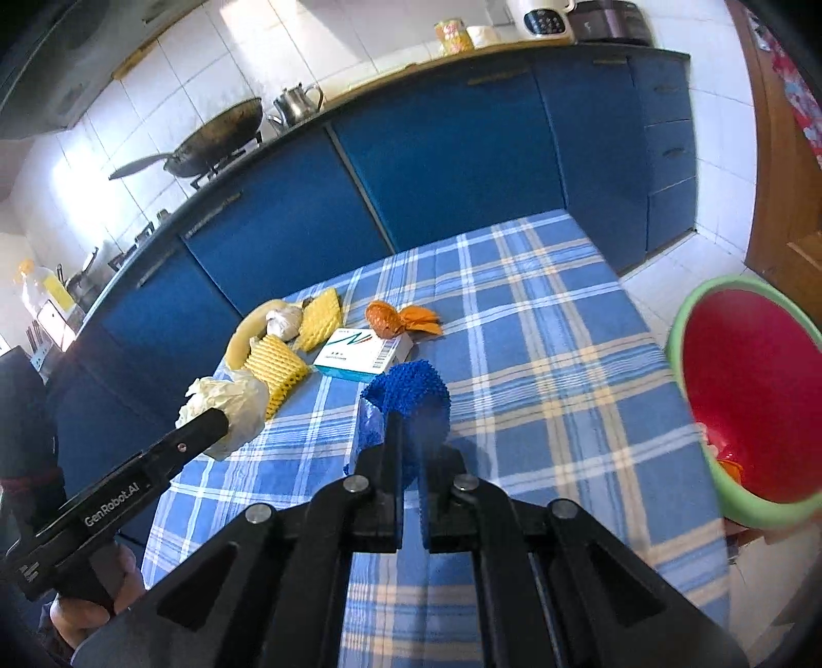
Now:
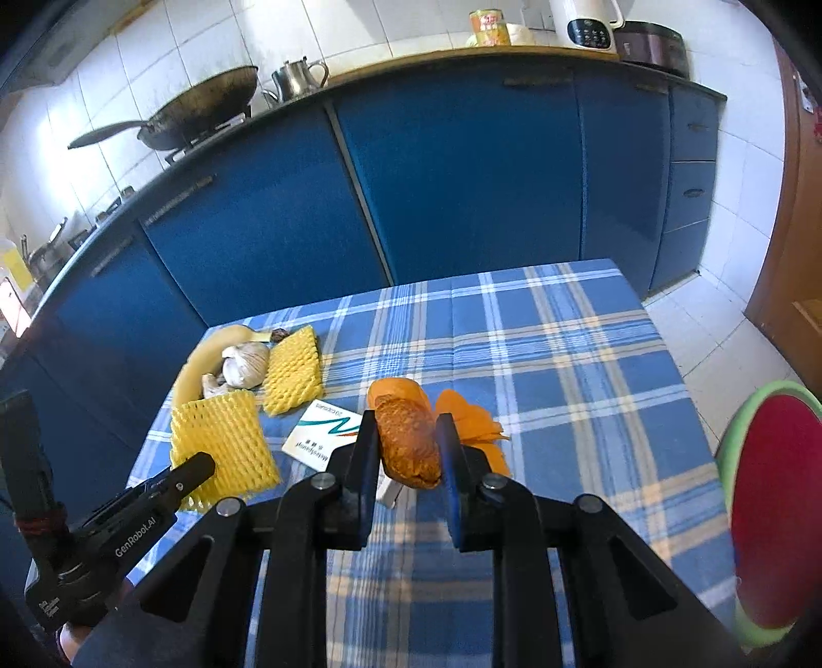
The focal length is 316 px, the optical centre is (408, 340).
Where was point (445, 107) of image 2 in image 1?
[422, 113]
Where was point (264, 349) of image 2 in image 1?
[298, 310]
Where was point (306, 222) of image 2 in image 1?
[322, 221]
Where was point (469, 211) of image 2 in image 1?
[457, 197]
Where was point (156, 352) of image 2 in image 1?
[199, 348]
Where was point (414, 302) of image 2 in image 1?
[409, 261]
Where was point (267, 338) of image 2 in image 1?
[300, 304]
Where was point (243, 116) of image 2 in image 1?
[255, 141]
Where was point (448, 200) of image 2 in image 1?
[437, 190]
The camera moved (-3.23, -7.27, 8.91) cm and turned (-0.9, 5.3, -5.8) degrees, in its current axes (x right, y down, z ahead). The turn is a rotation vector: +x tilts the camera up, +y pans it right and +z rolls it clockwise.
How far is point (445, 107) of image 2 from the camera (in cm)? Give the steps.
Same point in image 1: (422, 113)
Lens distortion: too large to triangulate
Depth by eye ≈ 40.5 cm
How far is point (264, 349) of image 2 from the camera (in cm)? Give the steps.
Same point in image 1: (298, 310)
Lens distortion: too large to triangulate
Depth by eye ≈ 29.6 cm
